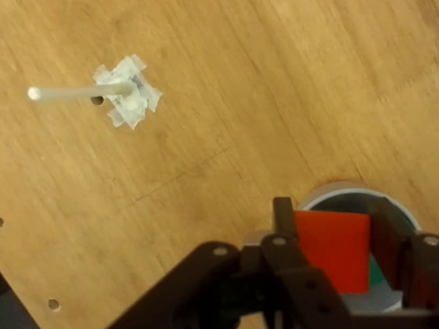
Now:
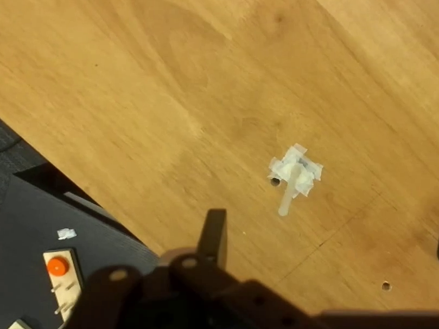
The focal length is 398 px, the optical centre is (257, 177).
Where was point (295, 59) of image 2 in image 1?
out of view
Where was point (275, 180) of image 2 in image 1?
[98, 98]
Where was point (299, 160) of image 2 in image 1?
[134, 77]
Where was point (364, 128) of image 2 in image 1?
[224, 57]
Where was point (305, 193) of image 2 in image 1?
[132, 125]
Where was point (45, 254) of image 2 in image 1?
out of view
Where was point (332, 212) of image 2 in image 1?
[161, 160]
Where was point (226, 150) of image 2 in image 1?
[42, 38]
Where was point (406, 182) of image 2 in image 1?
[260, 143]
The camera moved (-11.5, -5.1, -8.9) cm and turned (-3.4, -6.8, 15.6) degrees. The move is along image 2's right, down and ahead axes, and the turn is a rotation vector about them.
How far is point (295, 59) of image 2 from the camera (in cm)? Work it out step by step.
Same point in image 1: out of view, so can't triangulate
Depth by eye ~ 36.0 cm
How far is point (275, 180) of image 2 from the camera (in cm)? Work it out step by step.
Same point in image 1: (98, 98)
Lens distortion: small
Corrected for the turn = (98, 98) rotated by (3.4, 6.8, -15.6) degrees = (131, 115)
Shift in x = 131 - 275 = -144 px
Pixels from centre = 131 - 257 = -126 px
Depth = (focal length * move right - pixels from centre * move ahead) / shift = (398 * (-11.5) - (-126) * (-8.9)) / (-144) = (-4577 - 1121.4) / (-144) = -5698.4 / (-144) = 39.6 cm
